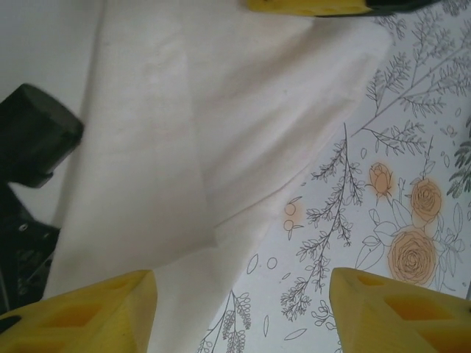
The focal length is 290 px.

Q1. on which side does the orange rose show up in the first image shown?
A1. right

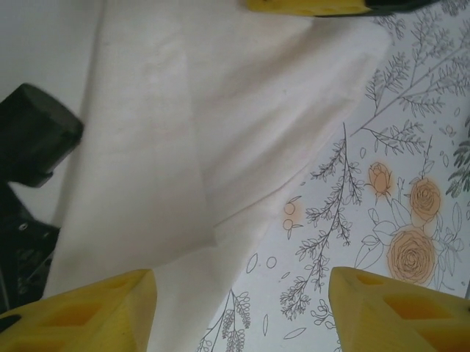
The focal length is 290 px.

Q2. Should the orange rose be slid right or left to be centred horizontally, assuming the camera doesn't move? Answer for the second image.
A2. left

